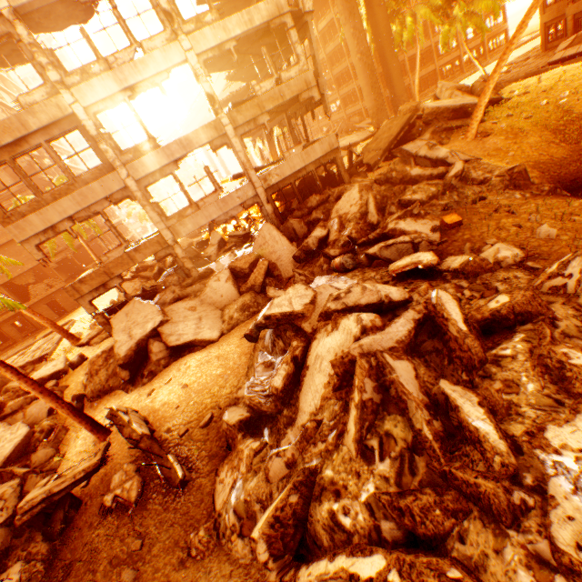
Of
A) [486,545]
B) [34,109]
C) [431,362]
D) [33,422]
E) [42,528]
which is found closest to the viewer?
[486,545]

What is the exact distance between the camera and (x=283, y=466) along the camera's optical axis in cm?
528

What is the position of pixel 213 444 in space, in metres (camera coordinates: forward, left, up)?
(7.59, 2.03, -3.99)

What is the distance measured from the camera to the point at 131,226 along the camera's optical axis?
69.4m

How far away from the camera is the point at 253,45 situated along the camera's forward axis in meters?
15.1

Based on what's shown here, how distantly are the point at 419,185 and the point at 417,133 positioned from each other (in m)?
9.55

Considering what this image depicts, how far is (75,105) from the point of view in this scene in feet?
36.8

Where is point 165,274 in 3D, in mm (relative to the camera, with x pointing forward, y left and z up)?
(14977, 6482, 866)

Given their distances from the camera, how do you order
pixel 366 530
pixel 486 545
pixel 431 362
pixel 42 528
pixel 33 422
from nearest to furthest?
pixel 486 545 → pixel 366 530 → pixel 431 362 → pixel 42 528 → pixel 33 422

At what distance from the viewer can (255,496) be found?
541cm

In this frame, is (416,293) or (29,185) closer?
(416,293)

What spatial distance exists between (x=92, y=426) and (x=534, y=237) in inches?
546

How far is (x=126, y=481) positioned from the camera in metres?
7.36

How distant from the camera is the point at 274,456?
17.5ft

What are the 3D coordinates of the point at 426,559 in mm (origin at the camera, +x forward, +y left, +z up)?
(2873, -1342, -2653)

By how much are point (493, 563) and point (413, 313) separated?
3.52 meters

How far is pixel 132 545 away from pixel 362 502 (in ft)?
18.8

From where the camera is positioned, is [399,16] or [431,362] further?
[399,16]

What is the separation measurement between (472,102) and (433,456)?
733 inches

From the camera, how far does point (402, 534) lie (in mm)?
3455

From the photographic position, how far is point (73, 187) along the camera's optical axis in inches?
474

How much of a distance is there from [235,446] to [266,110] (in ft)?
46.2
